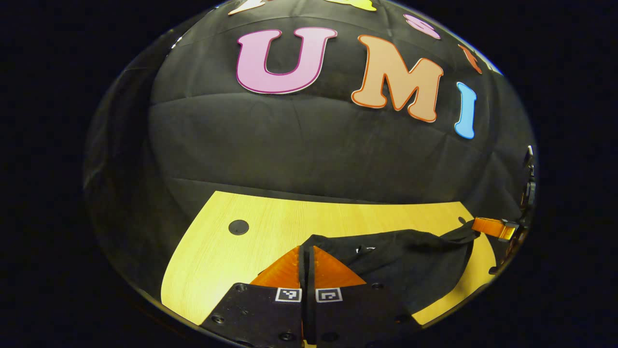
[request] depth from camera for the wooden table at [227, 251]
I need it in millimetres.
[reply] 253 mm
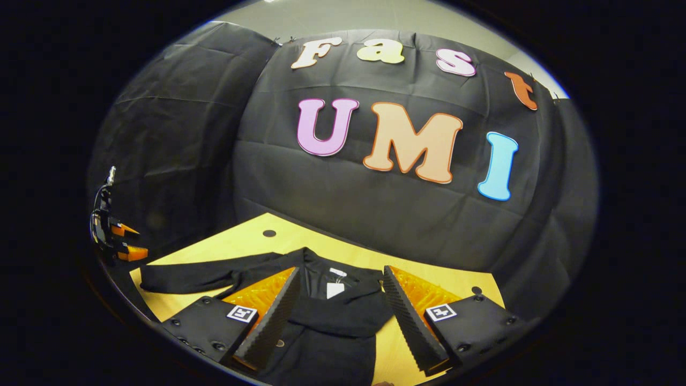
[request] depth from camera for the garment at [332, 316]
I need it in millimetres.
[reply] 329 mm
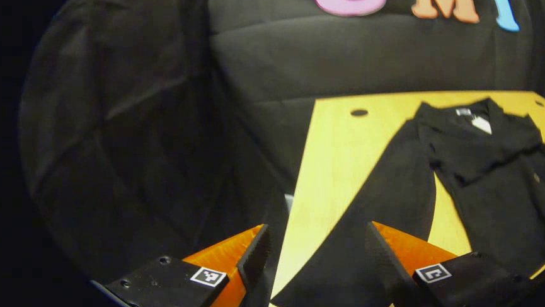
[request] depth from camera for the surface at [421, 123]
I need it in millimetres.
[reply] 349 mm
